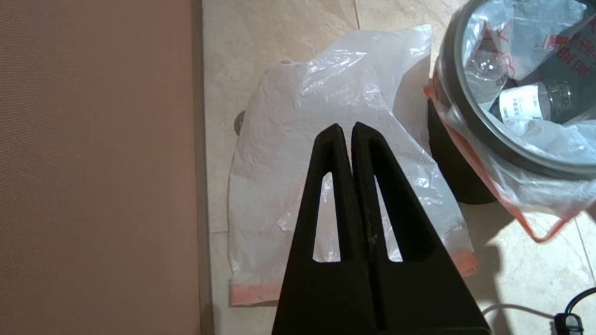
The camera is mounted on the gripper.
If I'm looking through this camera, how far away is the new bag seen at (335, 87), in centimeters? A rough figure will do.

About 53 centimeters from the camera.

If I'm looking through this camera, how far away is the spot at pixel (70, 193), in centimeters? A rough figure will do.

About 29 centimeters from the camera.

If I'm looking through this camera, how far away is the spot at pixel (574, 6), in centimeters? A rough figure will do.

About 49 centimeters from the camera.

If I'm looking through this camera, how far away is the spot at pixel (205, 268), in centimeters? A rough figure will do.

About 60 centimeters from the camera.

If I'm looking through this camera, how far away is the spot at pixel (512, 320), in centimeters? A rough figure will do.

About 63 centimeters from the camera.

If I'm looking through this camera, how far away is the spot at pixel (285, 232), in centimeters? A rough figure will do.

About 55 centimeters from the camera.

